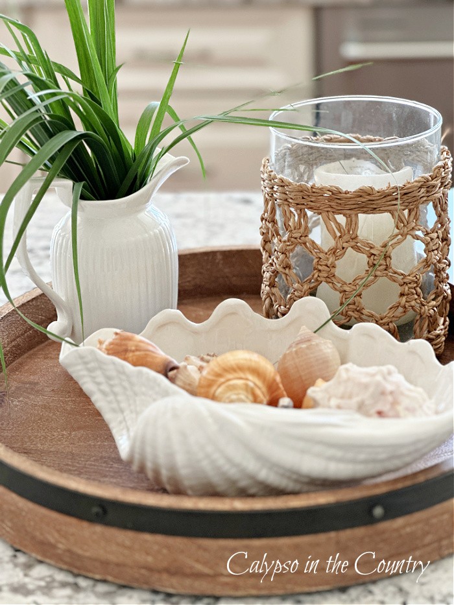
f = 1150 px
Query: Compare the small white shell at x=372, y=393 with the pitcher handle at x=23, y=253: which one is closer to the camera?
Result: The small white shell is in front.
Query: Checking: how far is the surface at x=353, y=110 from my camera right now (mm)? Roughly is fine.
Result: Approximately 1119 millimetres.
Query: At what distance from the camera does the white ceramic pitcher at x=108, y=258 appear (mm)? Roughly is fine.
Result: The camera is 1040 millimetres from the white ceramic pitcher at x=108, y=258.
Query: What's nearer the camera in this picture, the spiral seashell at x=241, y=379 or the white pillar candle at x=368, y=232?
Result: The spiral seashell is in front.
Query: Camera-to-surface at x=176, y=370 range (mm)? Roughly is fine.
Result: 921 millimetres or so.
